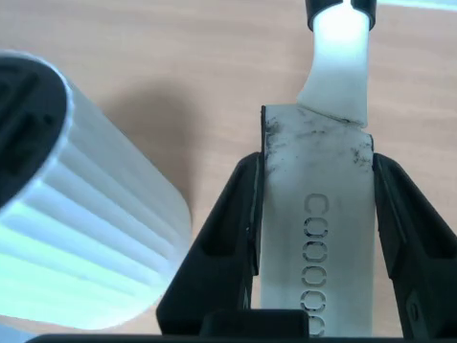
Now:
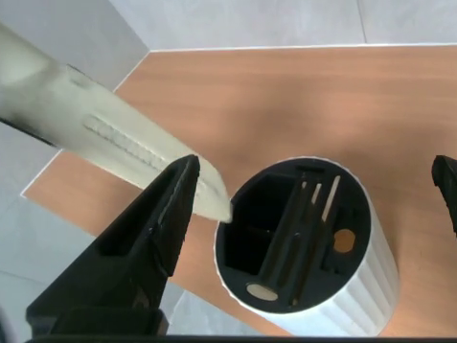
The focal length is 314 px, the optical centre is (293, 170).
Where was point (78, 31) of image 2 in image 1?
out of view
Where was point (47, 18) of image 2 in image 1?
out of view
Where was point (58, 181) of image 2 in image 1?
out of view
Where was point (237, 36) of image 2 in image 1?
out of view
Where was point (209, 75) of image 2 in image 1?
out of view
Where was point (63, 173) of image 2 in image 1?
out of view
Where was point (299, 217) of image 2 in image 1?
out of view
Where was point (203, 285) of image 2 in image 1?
out of view
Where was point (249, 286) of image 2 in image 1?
out of view
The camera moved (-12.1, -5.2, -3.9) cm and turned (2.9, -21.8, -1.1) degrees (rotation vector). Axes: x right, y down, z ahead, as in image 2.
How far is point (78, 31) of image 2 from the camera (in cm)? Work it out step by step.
Same point in image 1: out of view, so can't triangulate
Estimated depth ≈ 91.1 cm
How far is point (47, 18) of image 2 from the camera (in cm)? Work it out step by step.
Same point in image 1: out of view, so can't triangulate
Estimated depth ≈ 84.8 cm
